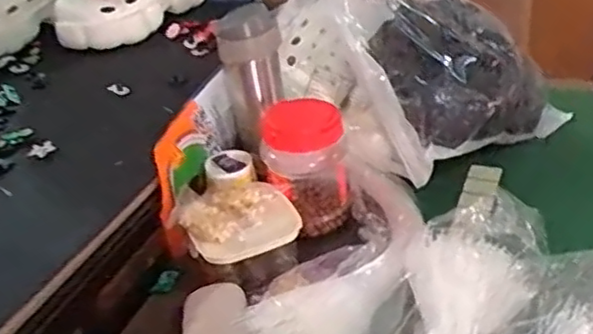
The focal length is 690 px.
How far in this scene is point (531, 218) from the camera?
74.8 centimetres

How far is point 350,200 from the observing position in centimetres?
79.5

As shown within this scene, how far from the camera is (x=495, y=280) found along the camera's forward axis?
0.64 m

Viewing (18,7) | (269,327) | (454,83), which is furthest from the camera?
(18,7)

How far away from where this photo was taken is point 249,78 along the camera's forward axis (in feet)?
2.57

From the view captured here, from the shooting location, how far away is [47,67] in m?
1.00

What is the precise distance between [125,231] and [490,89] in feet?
1.44

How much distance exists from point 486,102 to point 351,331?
328 millimetres

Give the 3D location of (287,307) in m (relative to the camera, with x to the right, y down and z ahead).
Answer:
(-0.008, 0.125, 0.611)

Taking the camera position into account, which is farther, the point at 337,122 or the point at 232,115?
the point at 232,115

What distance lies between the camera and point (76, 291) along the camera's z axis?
620mm

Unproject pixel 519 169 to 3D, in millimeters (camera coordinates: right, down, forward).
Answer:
(286, 3, 878)

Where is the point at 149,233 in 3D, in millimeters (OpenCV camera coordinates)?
(-151, 68, 708)

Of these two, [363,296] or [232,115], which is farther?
[232,115]

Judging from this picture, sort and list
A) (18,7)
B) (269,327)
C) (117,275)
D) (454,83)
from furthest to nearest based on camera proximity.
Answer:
(18,7) > (454,83) > (117,275) > (269,327)

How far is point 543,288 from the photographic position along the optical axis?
0.65 metres

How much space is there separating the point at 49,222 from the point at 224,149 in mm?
227

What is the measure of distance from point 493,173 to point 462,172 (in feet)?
0.17

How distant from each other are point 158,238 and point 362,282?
21.8cm

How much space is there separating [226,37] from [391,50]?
0.19 m

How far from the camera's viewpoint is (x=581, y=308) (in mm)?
627

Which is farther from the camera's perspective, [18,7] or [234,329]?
[18,7]

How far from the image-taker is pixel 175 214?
2.271 feet
